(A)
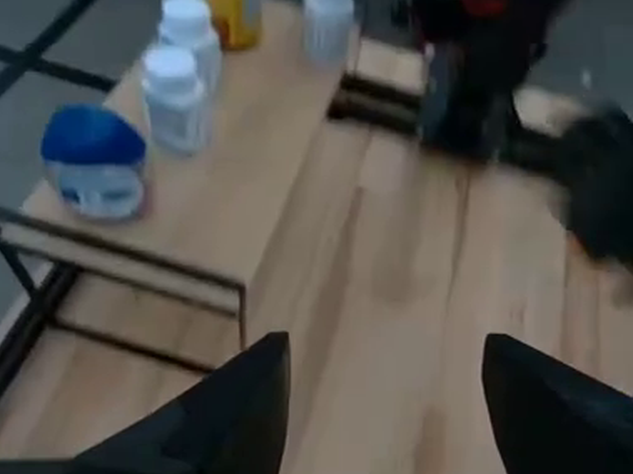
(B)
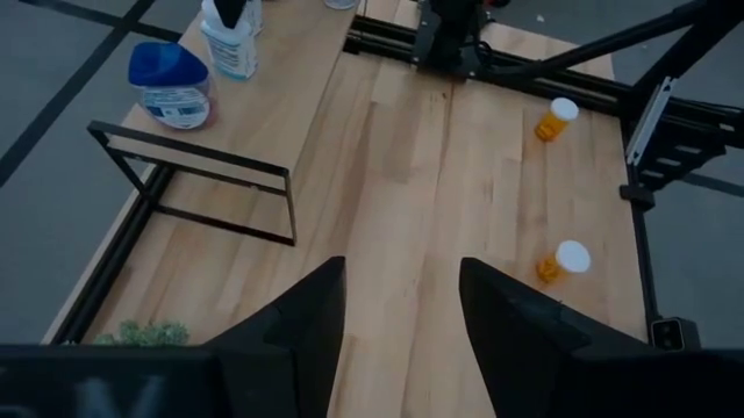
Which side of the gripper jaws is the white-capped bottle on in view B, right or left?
left
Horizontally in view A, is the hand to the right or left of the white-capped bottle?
right
